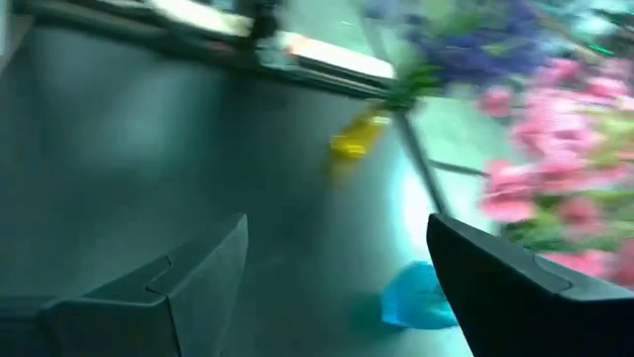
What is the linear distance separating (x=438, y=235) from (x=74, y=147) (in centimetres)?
46.2

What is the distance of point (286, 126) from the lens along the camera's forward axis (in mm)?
591

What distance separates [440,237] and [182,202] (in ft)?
1.271

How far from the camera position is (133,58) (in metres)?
0.532

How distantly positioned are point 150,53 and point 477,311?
0.628 metres

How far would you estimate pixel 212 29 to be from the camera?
0.634 metres

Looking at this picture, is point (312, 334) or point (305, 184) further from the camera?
point (305, 184)

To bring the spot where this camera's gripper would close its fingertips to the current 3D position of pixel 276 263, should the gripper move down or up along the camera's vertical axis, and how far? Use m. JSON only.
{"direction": "down", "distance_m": 0.096}

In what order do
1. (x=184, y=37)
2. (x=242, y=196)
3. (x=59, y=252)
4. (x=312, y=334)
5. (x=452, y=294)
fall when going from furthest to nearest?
(x=184, y=37) → (x=242, y=196) → (x=312, y=334) → (x=59, y=252) → (x=452, y=294)

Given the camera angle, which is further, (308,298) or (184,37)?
(184,37)

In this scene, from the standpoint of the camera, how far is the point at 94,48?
0.511m

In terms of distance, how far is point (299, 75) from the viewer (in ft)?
2.237

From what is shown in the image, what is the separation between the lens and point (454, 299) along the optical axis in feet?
0.299

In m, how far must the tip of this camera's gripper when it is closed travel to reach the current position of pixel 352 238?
0.405

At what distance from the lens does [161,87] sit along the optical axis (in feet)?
1.711

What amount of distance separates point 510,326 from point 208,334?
0.068 meters

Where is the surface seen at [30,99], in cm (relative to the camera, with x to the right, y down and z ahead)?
(-37.3, -10.1, 41.7)

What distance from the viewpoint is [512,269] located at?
68 millimetres

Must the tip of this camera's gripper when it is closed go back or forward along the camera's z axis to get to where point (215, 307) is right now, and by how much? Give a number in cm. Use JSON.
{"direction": "back", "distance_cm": 3.0}

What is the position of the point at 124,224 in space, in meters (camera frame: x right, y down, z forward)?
(-0.225, 0.055, 0.375)

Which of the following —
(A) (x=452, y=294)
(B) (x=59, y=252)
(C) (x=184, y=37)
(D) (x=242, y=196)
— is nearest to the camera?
(A) (x=452, y=294)

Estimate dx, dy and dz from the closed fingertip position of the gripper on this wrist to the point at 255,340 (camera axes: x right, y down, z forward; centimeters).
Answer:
(-7.9, 16.6, 25.4)

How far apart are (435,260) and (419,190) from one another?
571 millimetres

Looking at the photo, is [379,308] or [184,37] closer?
[379,308]

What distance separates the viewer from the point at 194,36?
0.603 m

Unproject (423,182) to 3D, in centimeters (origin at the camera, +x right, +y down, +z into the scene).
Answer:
(22.2, 1.2, 66.5)

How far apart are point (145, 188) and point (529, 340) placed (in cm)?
43.5
